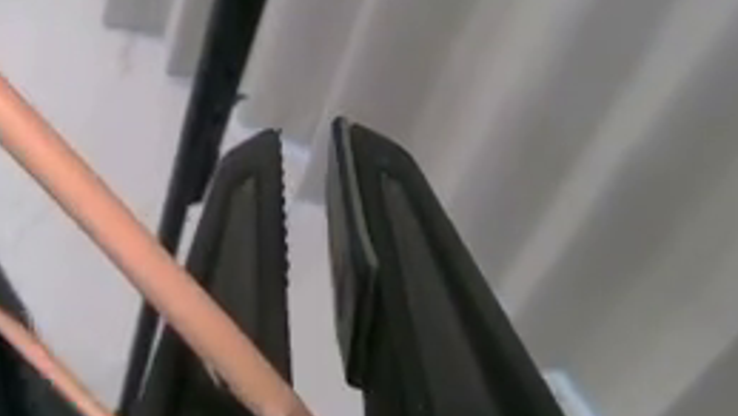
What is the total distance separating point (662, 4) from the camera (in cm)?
117.8

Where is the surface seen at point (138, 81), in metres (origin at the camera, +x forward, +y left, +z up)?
(1.707, 0.444, 0.243)

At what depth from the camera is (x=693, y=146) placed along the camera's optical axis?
1.196 metres

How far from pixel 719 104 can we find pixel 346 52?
588 millimetres

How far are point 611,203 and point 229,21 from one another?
710mm

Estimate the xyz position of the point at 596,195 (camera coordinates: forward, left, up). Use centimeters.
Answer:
(130.1, -30.3, 1.8)

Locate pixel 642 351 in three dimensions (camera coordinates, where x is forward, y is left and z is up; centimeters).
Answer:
(140.0, -38.9, -20.8)

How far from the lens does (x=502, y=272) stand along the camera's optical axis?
1.511 meters

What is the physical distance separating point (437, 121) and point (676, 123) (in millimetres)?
417

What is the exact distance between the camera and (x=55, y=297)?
132.7 cm

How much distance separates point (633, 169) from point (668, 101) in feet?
0.352

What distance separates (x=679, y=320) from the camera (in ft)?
4.379

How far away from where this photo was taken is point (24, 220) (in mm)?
1398

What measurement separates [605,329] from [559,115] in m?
0.336

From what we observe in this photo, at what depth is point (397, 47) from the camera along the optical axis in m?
1.440

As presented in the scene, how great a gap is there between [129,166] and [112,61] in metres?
0.280

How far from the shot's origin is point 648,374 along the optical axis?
139.8 cm

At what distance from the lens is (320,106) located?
1.629 metres
